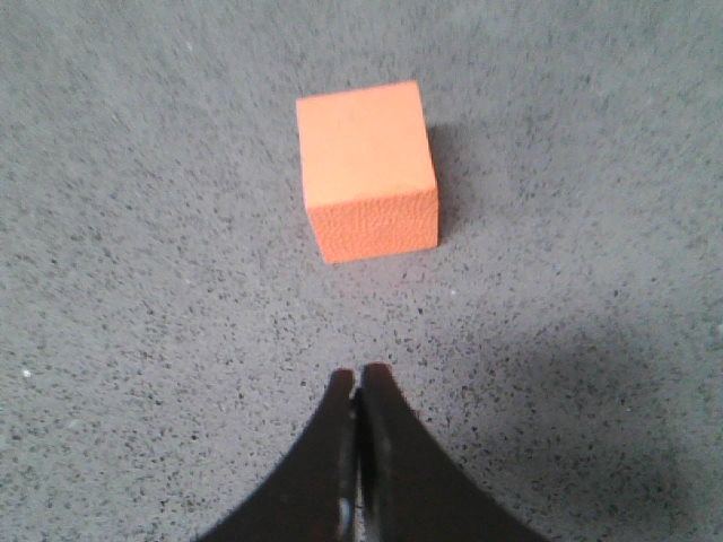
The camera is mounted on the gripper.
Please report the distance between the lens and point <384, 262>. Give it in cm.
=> 29.3
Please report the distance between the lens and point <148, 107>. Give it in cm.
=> 35.6
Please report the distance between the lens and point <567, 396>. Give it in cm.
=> 25.4
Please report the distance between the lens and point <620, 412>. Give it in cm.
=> 24.9
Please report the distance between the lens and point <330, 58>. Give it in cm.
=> 35.9
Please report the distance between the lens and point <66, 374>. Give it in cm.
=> 28.3
